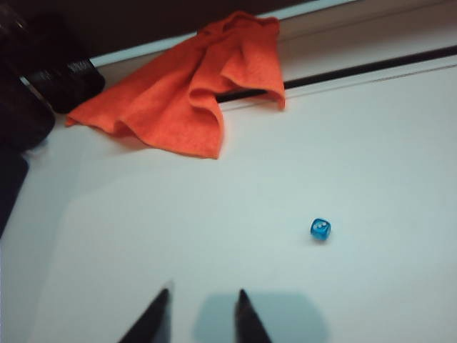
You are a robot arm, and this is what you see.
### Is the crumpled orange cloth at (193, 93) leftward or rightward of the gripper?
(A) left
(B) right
(A)

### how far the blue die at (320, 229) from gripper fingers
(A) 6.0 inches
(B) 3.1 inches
(A)

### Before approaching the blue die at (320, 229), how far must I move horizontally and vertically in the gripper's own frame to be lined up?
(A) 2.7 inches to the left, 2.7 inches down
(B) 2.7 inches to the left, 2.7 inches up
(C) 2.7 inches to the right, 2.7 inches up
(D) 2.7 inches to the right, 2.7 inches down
(D)

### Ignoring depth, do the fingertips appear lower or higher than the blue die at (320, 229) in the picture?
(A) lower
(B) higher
(A)

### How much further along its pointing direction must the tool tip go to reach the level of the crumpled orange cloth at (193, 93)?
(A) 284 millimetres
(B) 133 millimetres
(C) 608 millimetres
(A)

